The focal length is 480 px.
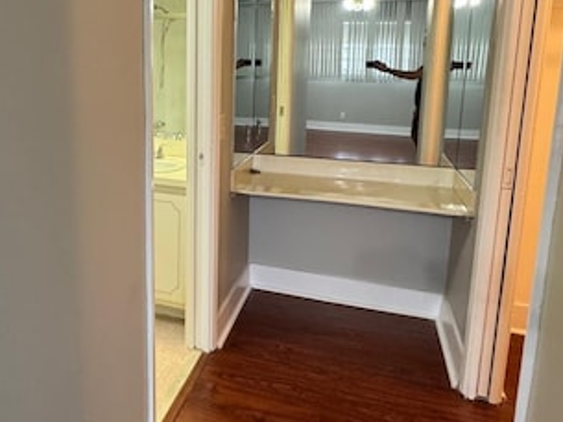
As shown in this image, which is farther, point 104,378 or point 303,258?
point 303,258

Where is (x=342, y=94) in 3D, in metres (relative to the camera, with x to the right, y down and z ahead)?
(0.34, -0.73, 3.00)

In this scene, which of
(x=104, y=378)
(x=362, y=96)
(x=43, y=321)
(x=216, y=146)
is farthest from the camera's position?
(x=362, y=96)

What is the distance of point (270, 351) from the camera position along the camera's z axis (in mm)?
2587

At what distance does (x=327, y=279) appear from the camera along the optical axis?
3.13m

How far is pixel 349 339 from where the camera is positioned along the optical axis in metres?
2.78

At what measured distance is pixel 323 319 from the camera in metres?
2.95

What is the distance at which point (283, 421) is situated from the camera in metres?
2.15

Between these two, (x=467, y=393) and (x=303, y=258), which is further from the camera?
(x=303, y=258)

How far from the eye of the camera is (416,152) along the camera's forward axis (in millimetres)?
3011

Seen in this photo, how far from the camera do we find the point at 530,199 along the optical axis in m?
2.72

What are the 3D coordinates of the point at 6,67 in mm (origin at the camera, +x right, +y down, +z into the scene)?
(-538, -279, 820)

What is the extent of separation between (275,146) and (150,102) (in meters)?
1.66

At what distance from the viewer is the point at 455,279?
274cm

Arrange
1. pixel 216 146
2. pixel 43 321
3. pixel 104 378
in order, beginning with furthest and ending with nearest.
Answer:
pixel 216 146, pixel 104 378, pixel 43 321

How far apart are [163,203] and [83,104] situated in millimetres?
1448

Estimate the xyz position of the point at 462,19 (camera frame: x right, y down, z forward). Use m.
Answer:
(0.94, -1.05, 2.68)

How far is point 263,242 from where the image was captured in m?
3.14

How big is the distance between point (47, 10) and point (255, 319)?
7.32 ft

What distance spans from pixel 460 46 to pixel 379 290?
1452 millimetres

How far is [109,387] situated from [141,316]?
0.26 metres

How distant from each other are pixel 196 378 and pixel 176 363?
0.48 ft
